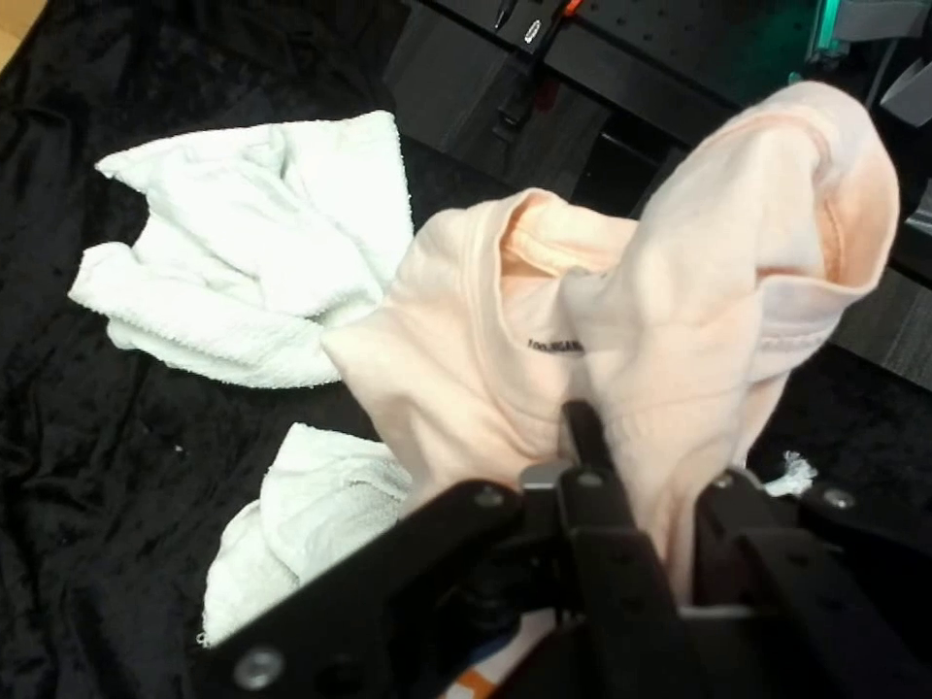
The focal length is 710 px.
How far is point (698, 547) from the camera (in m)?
0.122
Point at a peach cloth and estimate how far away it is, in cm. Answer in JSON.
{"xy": [652, 316], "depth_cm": 14.1}
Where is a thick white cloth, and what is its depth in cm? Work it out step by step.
Location: (260, 260)
Edges: (225, 130), (255, 386)
Size in the image = √((255 - 225)² + (386 - 130)²) = 258 px
Actual size ≈ 19.1 cm
Distance = focal length × actual size / size in the image = 710 × 19.1 / 258 = 52.6 cm
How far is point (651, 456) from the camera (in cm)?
13.5
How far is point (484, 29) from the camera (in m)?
0.602
